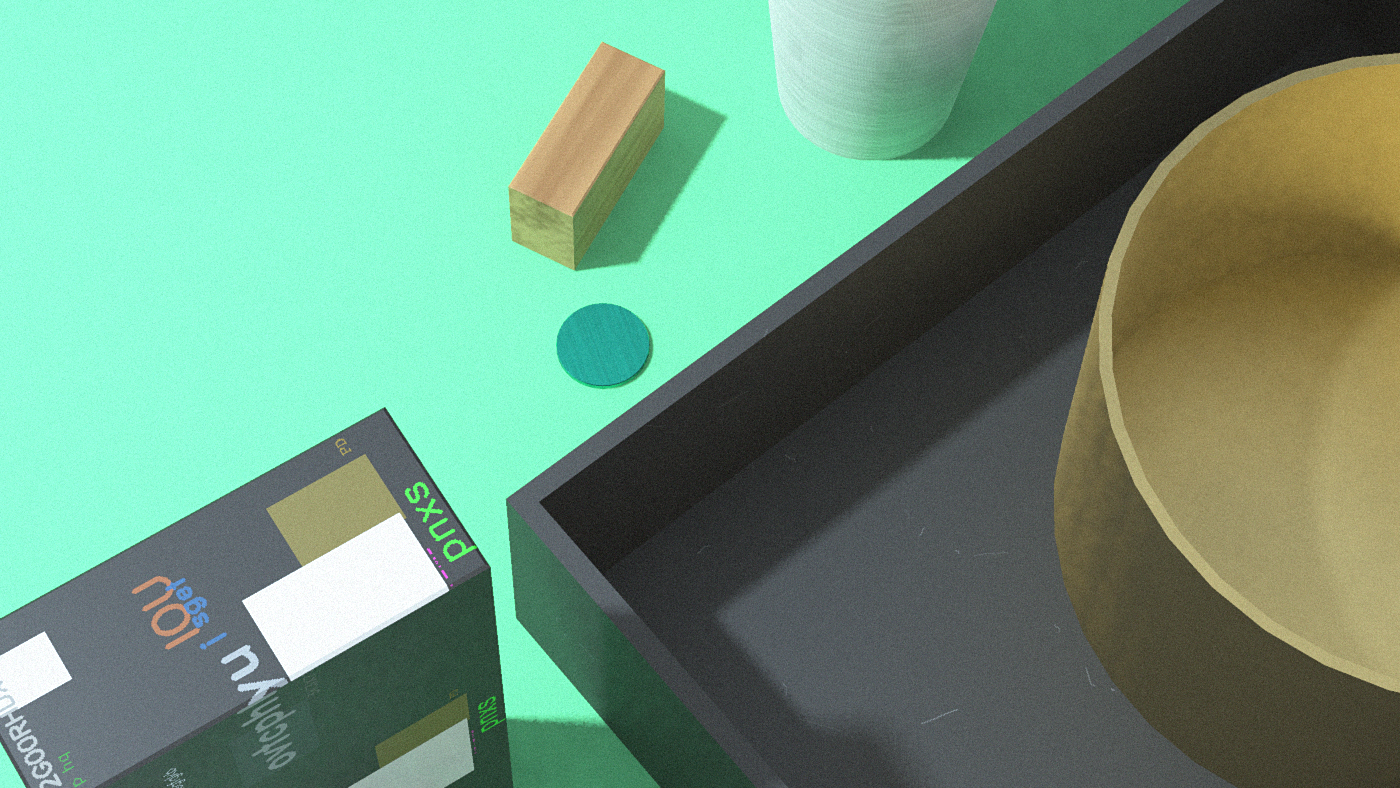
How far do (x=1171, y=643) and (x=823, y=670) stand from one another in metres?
0.095

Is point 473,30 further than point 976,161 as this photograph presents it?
Yes

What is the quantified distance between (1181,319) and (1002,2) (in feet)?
0.375

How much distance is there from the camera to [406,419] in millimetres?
759

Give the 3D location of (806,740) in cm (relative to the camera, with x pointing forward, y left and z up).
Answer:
(71.9, -2.7, -8.7)

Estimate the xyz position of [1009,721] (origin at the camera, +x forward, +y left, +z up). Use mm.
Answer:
(723, -78, -83)

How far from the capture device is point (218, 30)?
81.2cm

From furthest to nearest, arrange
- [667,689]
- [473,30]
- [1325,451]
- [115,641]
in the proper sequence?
[473,30] → [1325,451] → [667,689] → [115,641]

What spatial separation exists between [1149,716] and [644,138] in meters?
0.209

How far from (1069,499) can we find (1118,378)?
5.6 centimetres

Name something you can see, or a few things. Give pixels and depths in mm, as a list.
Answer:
- block (587,155): 761 mm

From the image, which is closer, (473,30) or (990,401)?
(990,401)

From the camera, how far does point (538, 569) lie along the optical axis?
68.3 centimetres

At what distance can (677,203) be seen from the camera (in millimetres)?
790

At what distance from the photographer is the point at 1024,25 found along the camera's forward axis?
0.819 m

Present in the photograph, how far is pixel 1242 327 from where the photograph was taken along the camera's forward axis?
2.526 feet

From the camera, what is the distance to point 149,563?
0.547 m

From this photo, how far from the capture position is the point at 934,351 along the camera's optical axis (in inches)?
30.27
